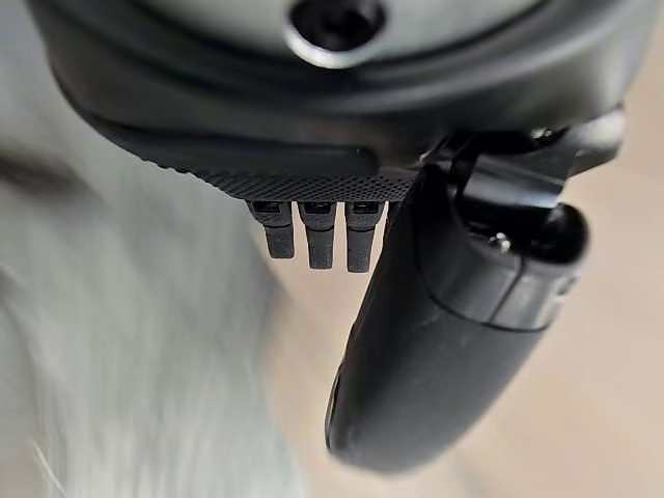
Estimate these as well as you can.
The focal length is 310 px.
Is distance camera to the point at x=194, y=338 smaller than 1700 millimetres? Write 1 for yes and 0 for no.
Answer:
1
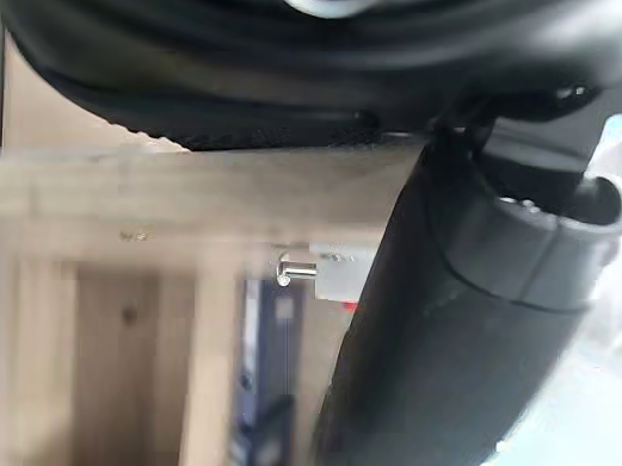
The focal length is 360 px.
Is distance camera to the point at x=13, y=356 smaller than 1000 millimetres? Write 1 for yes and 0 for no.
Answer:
1
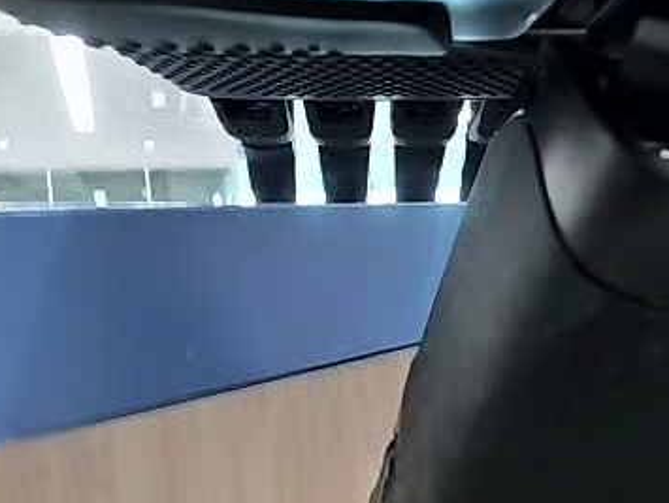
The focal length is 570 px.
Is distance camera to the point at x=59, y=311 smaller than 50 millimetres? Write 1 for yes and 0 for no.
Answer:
0
